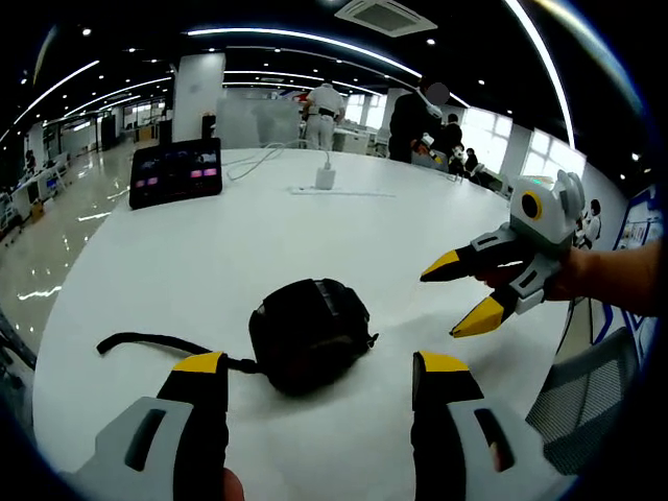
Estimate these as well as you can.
Report the depth value at the spot at pixel <326, 225>. Answer: Along the camera's viewing axis, the spot at pixel <326, 225> is 388mm out.
How far away from the viewer does the spot at pixel <378, 398> sit? Answer: Seen from the camera, the spot at pixel <378, 398> lies at a depth of 158mm.
Tell me the distance from the viewpoint to the spot at pixel <503, 205>. Answer: Looking through the camera, the spot at pixel <503, 205> is about 1093mm away.
Of the spot at pixel <349, 425> and the spot at pixel <184, 256>, which is a longer way from the camera? Answer: Of the spot at pixel <349, 425> and the spot at pixel <184, 256>, the more distant from the viewpoint is the spot at pixel <184, 256>.
Is it more than 200mm from the camera to the spot at pixel <478, 283>? Write 1 for yes and 0 for no. Answer: 1
In this picture, how far from the camera is the spot at pixel <248, 210>? Answer: The distance between the lens and the spot at pixel <248, 210> is 395mm.
How far apart are the spot at pixel <378, 398> and the spot at pixel <326, 225> in real space, point to point? Answer: The distance of the spot at pixel <378, 398> from the spot at pixel <326, 225> is about 292mm.
